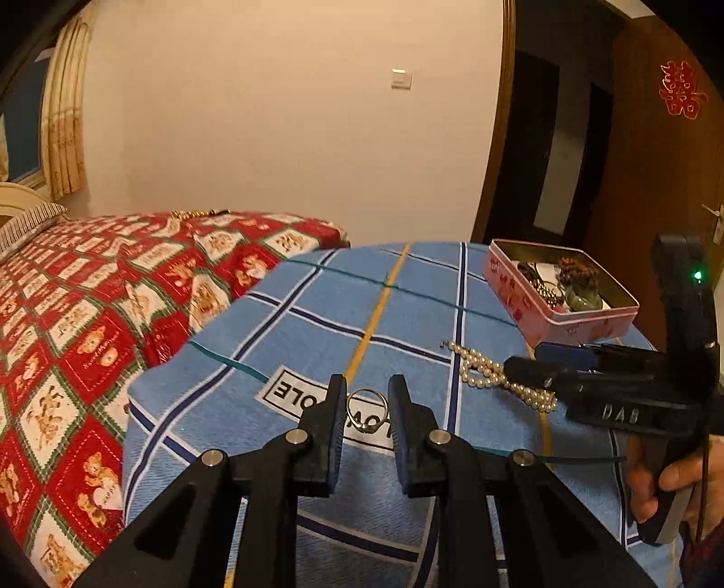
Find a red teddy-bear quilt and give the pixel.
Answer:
(90, 293)

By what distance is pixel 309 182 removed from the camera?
1.28 meters

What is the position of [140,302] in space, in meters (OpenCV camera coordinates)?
(-0.244, -0.011, 0.230)

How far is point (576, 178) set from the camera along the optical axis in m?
2.15

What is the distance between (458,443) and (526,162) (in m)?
3.14

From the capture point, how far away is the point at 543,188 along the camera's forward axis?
234.6 centimetres

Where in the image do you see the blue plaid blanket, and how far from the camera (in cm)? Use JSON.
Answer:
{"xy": [317, 316], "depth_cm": 24.3}

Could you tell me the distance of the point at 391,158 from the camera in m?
1.15

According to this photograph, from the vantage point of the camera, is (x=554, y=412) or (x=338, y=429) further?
(x=554, y=412)

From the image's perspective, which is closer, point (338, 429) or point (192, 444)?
point (338, 429)

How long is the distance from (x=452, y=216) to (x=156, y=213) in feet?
4.05

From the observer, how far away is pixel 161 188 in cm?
136.6

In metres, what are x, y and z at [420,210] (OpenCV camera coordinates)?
(0.268, -0.501, 1.280)

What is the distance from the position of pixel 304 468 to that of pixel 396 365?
14.9cm

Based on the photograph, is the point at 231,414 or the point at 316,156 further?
the point at 316,156

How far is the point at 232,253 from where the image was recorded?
0.33 metres

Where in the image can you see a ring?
[367, 410]

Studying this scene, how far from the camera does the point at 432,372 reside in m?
0.21

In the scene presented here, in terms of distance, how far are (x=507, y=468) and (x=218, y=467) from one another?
8.2 centimetres

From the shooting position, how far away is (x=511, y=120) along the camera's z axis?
6.590 ft
